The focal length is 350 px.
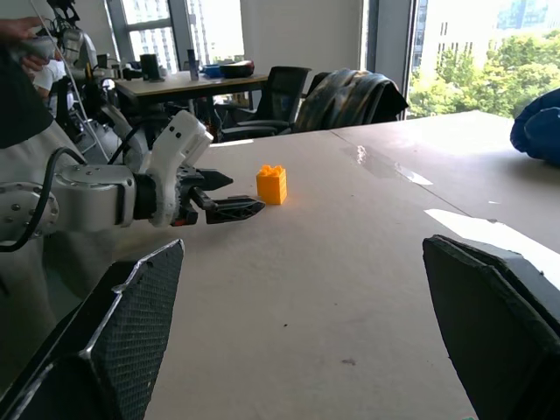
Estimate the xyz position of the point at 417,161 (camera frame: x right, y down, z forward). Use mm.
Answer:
(232, -80, 559)

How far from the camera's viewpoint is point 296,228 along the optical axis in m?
0.387

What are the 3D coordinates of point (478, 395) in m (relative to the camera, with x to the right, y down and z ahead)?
(0.044, 0.040, 0.074)

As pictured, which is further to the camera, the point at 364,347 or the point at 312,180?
the point at 312,180

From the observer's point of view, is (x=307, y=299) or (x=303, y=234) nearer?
(x=307, y=299)

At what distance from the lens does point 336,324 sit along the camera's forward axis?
0.843 feet

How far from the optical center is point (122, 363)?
0.065 m

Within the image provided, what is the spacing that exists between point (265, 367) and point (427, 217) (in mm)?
262

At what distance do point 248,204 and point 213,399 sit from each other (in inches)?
9.09

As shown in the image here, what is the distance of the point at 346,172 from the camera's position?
0.532 metres

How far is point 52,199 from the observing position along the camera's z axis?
0.959ft

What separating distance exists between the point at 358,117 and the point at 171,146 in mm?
800

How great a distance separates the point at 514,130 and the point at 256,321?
523 mm

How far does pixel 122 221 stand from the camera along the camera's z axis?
330mm

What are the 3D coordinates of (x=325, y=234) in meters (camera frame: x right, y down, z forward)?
(0.055, 0.026, 0.371)

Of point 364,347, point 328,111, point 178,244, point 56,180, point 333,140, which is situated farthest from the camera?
point 328,111

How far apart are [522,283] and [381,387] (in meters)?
0.172

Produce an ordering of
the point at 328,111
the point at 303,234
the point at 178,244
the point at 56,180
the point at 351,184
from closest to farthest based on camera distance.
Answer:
1. the point at 178,244
2. the point at 56,180
3. the point at 303,234
4. the point at 351,184
5. the point at 328,111

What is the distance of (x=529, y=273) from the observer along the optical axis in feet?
0.224

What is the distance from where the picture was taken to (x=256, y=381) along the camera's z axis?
0.218 meters

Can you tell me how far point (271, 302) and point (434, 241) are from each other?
20.6 cm

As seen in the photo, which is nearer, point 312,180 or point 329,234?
point 329,234

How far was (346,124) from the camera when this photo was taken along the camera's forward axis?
1045 millimetres
